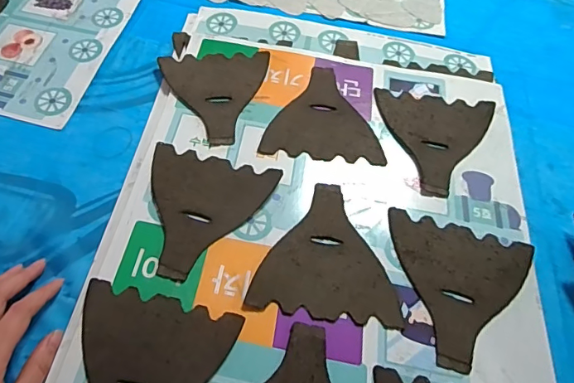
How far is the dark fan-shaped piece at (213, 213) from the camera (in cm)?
44.1
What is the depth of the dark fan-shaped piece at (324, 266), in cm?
42.6
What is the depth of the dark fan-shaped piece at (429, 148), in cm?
50.5
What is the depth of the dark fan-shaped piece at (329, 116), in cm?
52.5
